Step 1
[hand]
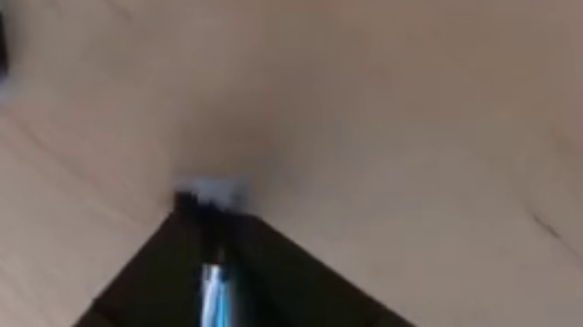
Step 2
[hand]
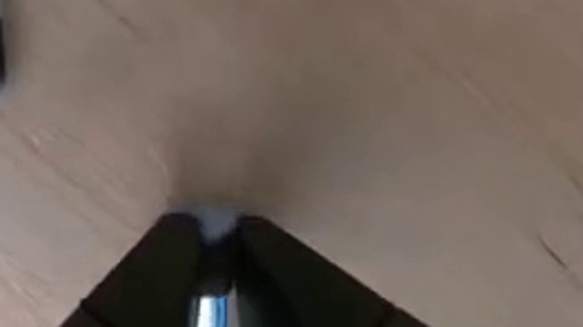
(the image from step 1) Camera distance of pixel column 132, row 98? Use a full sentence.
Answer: Relative to the camera, pixel column 132, row 98 sits at a depth of 10.2 cm.
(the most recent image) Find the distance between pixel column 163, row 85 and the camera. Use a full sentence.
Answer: Measured from the camera, pixel column 163, row 85 is 9.7 cm away.
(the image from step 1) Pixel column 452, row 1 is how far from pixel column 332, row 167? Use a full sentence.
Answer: The actual distance between pixel column 332, row 167 and pixel column 452, row 1 is close to 2.9 cm.
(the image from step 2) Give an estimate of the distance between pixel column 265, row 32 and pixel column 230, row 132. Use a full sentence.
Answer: The real-world distance between pixel column 265, row 32 and pixel column 230, row 132 is approximately 1.5 cm.
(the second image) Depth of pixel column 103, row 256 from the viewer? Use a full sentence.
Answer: The depth of pixel column 103, row 256 is 11.1 cm.
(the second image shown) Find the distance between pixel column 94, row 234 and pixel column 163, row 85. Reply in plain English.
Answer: Straight-line distance, pixel column 94, row 234 to pixel column 163, row 85: 2.8 cm.
